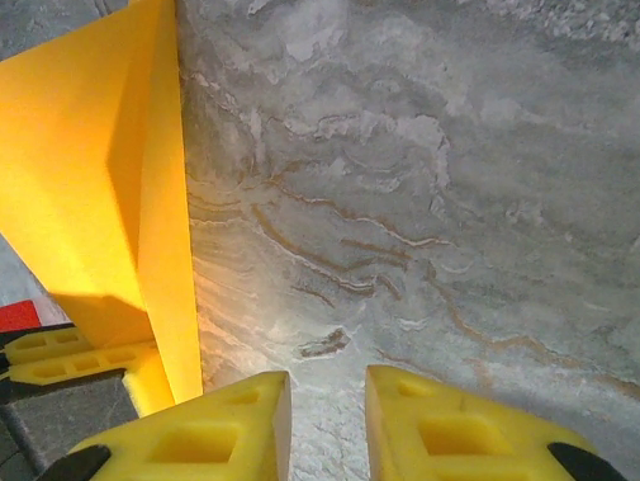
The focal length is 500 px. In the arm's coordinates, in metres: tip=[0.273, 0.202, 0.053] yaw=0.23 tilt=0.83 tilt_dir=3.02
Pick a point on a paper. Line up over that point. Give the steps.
Paper: pixel (57, 166)
Spot straight below the gripper: (442, 327)
Gap right in the picture ≈ -0.118 m
Gap up in the picture ≈ 0.036 m
Picture right, in the arm's axes = (cos(yaw), sin(yaw)) = (cos(0.23), sin(0.23)) = (0.974, 0.228)
Picture up, in the arm's axes = (-sin(yaw), cos(yaw)) = (-0.228, 0.974)
Move = gap right · picture right + gap up · picture up = -0.118 · (0.974, 0.228) + 0.036 · (-0.228, 0.974) = (-0.123, 0.008) m
Target = tip + move = (0.273, 0.202) + (-0.123, 0.008) = (0.150, 0.210) m
Distance to move = √((-0.123)² + 0.008²) = 0.123 m
Lined up before moving (within 0.02 m)? 0.123 ≥ 0.02, so no
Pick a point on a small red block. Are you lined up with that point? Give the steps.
Small red block: pixel (12, 316)
Spot straight below the gripper: (442, 327)
Gap right in the picture ≈ -0.361 m
Gap up in the picture ≈ -0.096 m (as if seen from straight overhead; perspective puts the point's pixel above the landing spot)
Picture right, in the arm's axes = (cos(yaw), sin(yaw)) = (cos(0.23), sin(0.23)) = (0.974, 0.228)
Picture up, in the arm's axes = (-sin(yaw), cos(yaw)) = (-0.228, 0.974)
Move = gap right · picture right + gap up · picture up = -0.361 · (0.974, 0.228) + (-0.096) · (-0.228, 0.974) = (-0.330, -0.176) m
Target = tip + move = (0.273, 0.202) + (-0.330, -0.176) = (-0.057, 0.026) m
Distance to move = √((-0.330)² + (-0.176)²) = 0.374 m
Lined up (within 0.02 m)? 0.374 ≥ 0.02, so no
